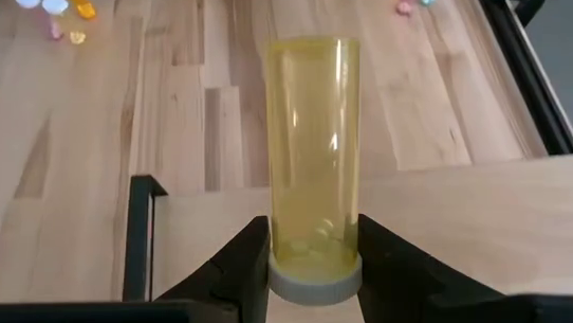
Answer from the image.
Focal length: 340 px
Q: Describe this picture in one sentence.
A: A black gripper holds a see-through yellow container with a pale cap at its lower end, above a light wooden surface with a few small colourful items near the top edge.
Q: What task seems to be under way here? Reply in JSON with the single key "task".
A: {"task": "holding or moving a see-through yellow container with a gripper"}
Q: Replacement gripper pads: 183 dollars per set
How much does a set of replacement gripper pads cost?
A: A set of replacement gripper pads costs 183 dollars.
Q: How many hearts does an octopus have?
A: Three hearts
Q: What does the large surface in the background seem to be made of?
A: It seems to be made of light-coloured wood.
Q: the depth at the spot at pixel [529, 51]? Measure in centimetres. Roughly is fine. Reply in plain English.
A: The depth at the spot at pixel [529, 51] is 45 cm.
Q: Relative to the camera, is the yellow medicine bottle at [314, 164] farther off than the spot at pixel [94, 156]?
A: No
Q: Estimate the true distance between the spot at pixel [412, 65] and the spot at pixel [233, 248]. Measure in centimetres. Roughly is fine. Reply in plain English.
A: The distance of the spot at pixel [412, 65] from the spot at pixel [233, 248] is about 45 cm.
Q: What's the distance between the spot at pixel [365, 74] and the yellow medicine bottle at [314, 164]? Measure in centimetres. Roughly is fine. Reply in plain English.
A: The estimated distance from the yellow medicine bottle at [314, 164] to the spot at pixel [365, 74] is 39 cm.
